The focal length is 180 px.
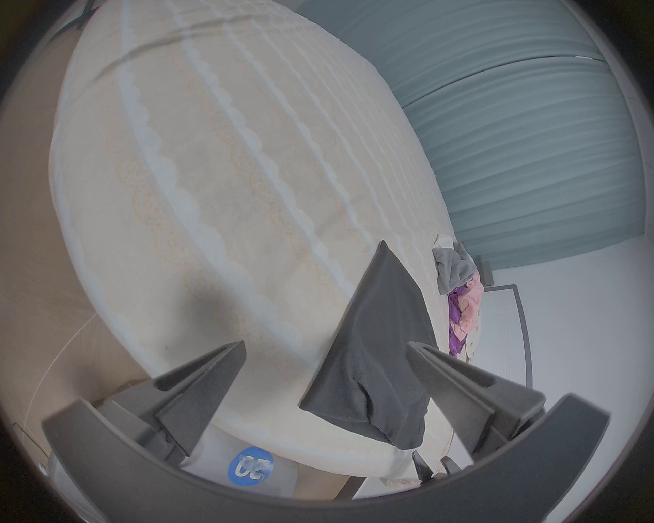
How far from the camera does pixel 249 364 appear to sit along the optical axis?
100 mm

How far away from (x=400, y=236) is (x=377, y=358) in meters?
0.21

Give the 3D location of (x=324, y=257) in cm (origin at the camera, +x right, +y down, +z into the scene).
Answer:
(-0.2, -0.4, 16.4)

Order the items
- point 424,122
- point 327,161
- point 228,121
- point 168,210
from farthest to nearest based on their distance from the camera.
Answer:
point 424,122 > point 327,161 > point 228,121 > point 168,210

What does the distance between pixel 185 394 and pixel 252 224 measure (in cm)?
10.6

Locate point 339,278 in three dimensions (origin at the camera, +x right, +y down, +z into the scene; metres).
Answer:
(0.013, 0.017, 0.174)

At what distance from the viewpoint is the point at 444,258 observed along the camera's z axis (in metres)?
0.45

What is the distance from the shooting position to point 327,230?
174mm

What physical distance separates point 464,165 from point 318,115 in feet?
5.03

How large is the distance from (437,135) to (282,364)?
5.563 ft

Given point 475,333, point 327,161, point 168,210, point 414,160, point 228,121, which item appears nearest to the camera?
point 168,210

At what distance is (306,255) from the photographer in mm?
149

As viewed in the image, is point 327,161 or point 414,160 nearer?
point 327,161

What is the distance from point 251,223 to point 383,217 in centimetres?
21.1

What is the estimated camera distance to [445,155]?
112.3 centimetres

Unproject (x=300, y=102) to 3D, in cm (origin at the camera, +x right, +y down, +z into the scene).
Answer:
(-3.3, -20.4, 17.8)

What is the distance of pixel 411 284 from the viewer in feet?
0.85

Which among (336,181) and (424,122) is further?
(424,122)

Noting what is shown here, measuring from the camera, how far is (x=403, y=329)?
222mm

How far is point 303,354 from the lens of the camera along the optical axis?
129 mm

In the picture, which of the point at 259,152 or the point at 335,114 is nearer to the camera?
the point at 259,152

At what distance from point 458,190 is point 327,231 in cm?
163.2

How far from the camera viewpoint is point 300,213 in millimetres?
153
